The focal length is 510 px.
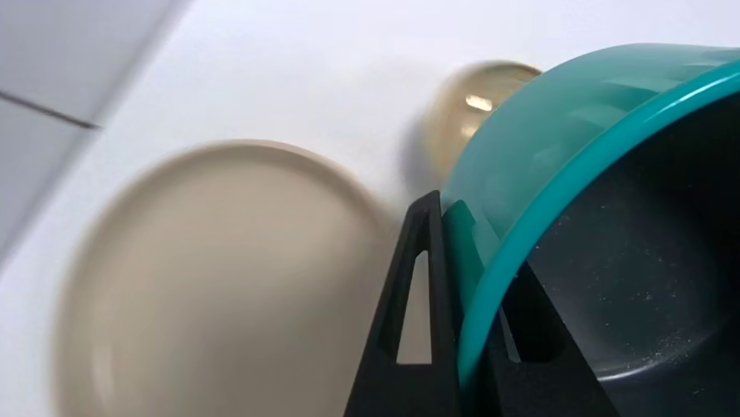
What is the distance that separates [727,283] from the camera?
110 mm

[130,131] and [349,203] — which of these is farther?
[130,131]

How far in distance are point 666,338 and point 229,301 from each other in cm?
23.7

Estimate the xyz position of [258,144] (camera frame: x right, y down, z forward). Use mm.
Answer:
(-59, -34, 279)

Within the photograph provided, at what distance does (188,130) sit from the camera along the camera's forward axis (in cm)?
32.4

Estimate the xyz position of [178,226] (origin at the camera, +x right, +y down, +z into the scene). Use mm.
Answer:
(-112, 11, 307)

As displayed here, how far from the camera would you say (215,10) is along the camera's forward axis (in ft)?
1.09

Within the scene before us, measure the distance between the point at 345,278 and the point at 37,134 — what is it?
20.6 centimetres

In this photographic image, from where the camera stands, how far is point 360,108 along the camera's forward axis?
0.966ft

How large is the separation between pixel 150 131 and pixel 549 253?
0.946 ft

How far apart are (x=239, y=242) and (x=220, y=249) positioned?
0.01 m

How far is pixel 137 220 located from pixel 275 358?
115mm

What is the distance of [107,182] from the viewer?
338 mm

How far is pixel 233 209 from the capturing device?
29.9 cm

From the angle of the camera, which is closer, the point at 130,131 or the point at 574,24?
the point at 574,24

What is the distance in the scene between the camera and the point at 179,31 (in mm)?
335

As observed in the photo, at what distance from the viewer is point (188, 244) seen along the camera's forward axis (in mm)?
305

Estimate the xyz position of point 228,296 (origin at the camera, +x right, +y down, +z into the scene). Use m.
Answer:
(-0.081, 0.050, 0.297)

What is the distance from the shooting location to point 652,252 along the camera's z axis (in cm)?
11.1

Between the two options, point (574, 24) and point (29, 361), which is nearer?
point (574, 24)

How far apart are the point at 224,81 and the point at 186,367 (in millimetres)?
173
